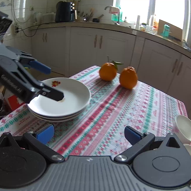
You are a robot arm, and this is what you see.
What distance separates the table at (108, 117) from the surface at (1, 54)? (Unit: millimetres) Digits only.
290

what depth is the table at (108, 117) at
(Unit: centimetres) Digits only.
30.5

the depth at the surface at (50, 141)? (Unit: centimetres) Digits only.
21.4

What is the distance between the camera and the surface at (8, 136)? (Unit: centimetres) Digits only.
6.5

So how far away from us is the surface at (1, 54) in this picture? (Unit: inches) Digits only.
4.2

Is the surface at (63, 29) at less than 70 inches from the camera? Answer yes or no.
Yes.

